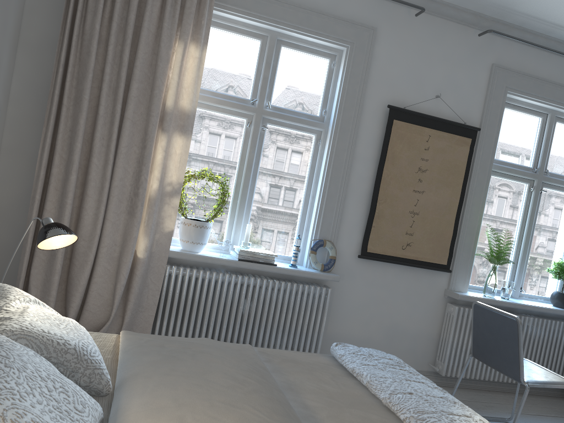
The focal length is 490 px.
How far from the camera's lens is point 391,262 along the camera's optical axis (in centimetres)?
364

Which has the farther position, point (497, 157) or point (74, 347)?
point (497, 157)

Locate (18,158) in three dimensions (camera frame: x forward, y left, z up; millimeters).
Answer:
(3002, 1620, 378)

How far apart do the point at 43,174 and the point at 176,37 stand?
1.14m

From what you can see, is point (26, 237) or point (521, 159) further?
point (521, 159)

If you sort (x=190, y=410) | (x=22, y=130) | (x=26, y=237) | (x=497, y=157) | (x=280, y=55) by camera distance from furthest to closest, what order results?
1. (x=497, y=157)
2. (x=280, y=55)
3. (x=22, y=130)
4. (x=26, y=237)
5. (x=190, y=410)

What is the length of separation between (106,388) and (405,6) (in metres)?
3.28

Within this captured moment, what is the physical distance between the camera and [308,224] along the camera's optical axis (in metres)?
3.58

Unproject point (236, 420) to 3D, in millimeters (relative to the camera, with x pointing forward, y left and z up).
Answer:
(1226, 114, -502)

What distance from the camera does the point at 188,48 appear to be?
9.82ft

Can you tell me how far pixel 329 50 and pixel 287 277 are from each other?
1.66 meters

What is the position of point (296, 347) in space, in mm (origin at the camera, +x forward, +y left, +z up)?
(3401, -102, -887)

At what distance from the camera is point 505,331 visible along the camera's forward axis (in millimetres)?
2806

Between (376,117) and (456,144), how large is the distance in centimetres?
67

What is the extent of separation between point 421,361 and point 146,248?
229 cm

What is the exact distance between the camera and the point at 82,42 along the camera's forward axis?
2.84 meters

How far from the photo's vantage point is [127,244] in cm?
291

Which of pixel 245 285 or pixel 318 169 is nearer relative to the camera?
pixel 245 285

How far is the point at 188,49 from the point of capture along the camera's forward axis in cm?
300

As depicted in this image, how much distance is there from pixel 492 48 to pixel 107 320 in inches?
133

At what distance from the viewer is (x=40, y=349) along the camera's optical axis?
130 centimetres

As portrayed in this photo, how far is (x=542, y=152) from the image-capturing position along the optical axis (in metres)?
4.04

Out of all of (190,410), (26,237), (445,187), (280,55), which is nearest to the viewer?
(190,410)
